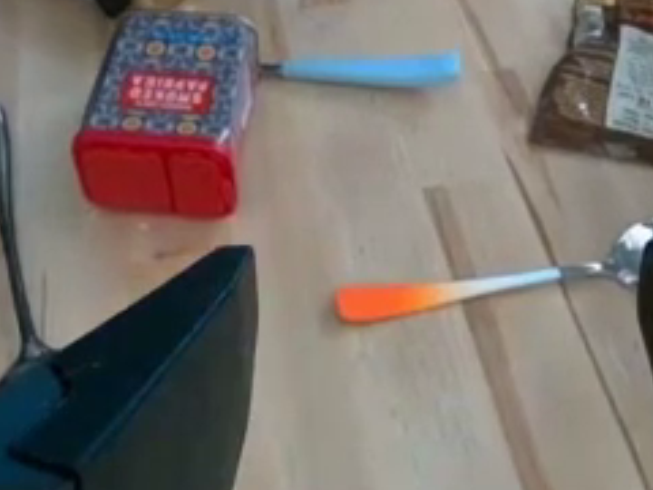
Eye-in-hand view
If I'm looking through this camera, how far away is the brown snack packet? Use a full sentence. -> The distance from the camera to the brown snack packet is 43.4cm.
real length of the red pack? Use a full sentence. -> The maximum extent of the red pack is roughly 9.0cm.
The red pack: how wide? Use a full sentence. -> The estimated width of the red pack is 6.4cm.
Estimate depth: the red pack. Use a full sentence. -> The camera is separated from the red pack by 36.8cm.
